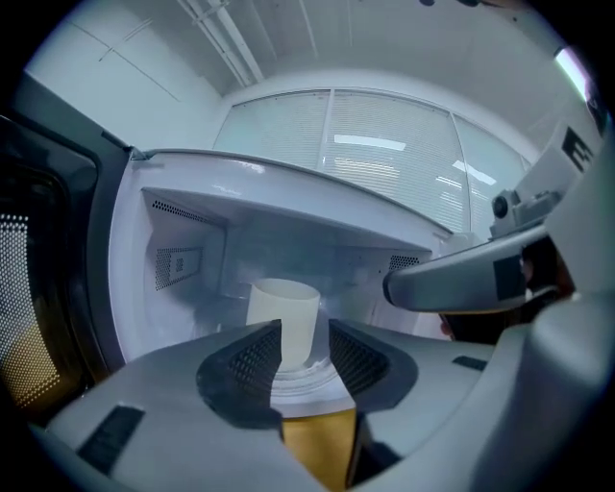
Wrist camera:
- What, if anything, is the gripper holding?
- Nothing, its jaws are open
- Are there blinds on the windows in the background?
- Yes, there are
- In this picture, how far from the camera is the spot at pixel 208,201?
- Approximately 0.100 meters.
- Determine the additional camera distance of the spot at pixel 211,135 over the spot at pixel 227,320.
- Approximately 0.949 meters.
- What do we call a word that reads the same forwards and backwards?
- A word that reads the same in both directions is called a palindrome.
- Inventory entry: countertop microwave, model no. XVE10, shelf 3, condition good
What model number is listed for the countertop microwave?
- XVE10
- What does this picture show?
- A robot gripper with open jaws faces an open microwave that has a pale cup inside, with windows covered by blinds in the background.
